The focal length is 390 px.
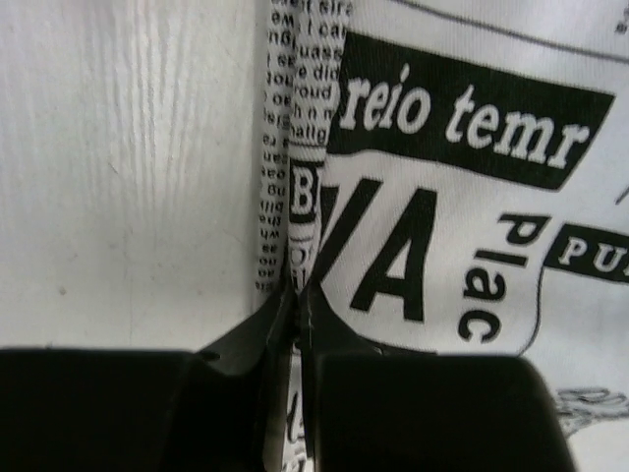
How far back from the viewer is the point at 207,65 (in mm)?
108

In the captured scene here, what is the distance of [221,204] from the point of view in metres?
0.129

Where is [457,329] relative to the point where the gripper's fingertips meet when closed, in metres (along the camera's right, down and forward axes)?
(0.063, 0.018, 0.003)

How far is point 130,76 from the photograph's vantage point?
108 millimetres

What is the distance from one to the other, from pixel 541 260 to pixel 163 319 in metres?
0.144

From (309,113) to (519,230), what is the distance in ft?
0.275

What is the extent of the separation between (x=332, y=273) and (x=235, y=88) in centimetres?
6.9

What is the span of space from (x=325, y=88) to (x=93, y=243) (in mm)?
93

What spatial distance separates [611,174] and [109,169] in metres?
0.162

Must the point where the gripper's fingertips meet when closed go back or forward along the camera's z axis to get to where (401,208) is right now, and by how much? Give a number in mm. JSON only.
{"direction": "back", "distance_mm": 22}

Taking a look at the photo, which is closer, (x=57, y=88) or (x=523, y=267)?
(x=57, y=88)

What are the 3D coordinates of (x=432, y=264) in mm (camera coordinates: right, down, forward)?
(42, 8, 138)

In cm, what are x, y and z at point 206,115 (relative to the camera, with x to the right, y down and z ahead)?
(-3.2, -3.8, 11.5)

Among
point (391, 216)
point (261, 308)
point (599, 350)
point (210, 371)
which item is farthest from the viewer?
point (599, 350)

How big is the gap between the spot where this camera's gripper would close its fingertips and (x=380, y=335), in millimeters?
38

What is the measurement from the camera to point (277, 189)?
0.124 m

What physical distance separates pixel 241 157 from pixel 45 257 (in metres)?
0.077

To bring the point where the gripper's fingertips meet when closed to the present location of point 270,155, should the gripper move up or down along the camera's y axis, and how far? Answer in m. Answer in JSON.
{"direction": "up", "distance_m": 0.043}

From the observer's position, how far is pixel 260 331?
89mm

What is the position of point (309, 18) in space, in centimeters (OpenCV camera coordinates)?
(-0.2, -6.0, 10.3)

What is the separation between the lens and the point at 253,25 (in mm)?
105

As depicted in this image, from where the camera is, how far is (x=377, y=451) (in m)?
0.029

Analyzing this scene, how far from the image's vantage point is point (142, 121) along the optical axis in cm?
11.4

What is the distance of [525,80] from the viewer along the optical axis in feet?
0.372

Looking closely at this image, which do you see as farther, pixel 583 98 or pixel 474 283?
pixel 474 283

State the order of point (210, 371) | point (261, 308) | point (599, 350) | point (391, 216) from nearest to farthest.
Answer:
1. point (210, 371)
2. point (261, 308)
3. point (391, 216)
4. point (599, 350)
